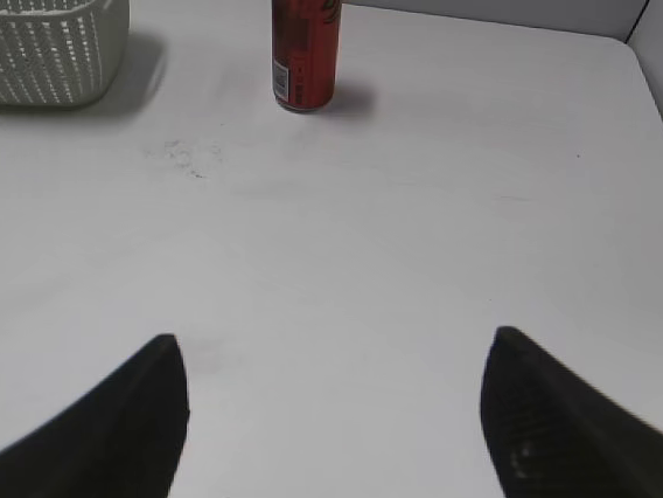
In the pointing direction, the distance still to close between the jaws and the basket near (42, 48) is 34 cm.
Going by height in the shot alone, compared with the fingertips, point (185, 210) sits higher.
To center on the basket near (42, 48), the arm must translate left.
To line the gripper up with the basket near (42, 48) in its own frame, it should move 21 cm left and 4 cm up.
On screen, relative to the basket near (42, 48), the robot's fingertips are lower.
